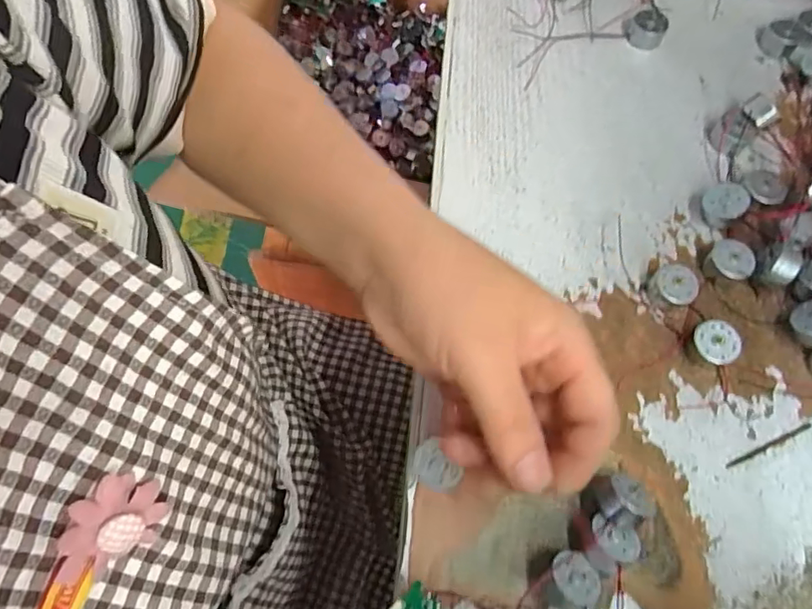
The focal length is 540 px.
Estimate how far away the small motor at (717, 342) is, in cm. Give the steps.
Edge pixels: (692, 342), (742, 342)
Actual size ≈ 2.7 cm
Apparent size = 742 − 692 = 50 px
Depth = focal length × actual size ÷ apparent size = 540 × 2.7 ÷ 50 = 29.2 cm
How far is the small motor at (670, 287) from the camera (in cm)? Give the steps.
Edge pixels: (647, 284), (700, 284)
Actual size ≈ 2.9 cm
Apparent size = 700 − 647 = 53 px
Depth = focal length × actual size ÷ apparent size = 540 × 2.9 ÷ 53 = 29.5 cm
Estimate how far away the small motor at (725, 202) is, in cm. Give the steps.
Edge pixels: (699, 204), (751, 204)
Actual size ≈ 3.0 cm
Apparent size = 751 − 699 = 52 px
Depth = focal length × actual size ÷ apparent size = 540 × 3.0 ÷ 52 = 31.2 cm
